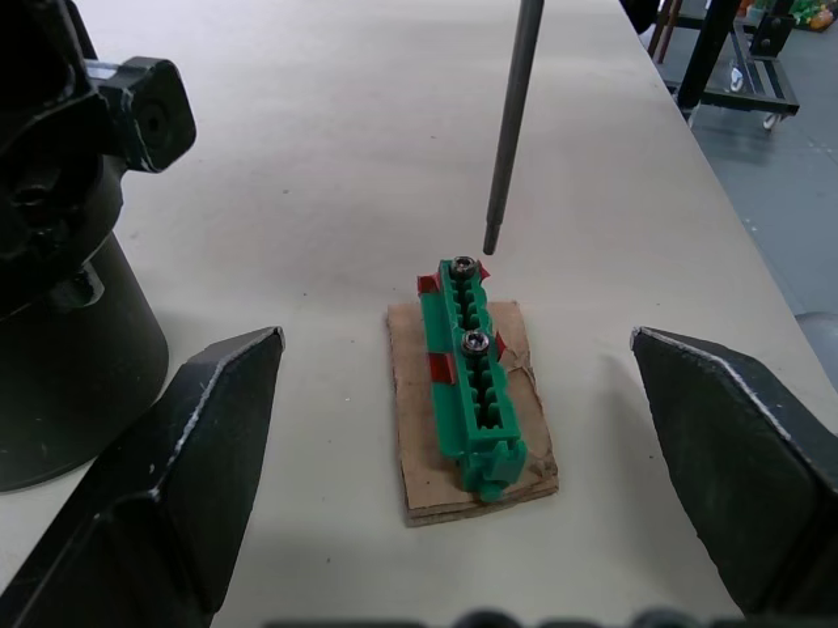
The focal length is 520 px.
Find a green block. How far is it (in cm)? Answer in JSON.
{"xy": [478, 431], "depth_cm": 8.4}
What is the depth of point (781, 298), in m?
0.128
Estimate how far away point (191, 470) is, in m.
0.061
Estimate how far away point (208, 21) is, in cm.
26.8
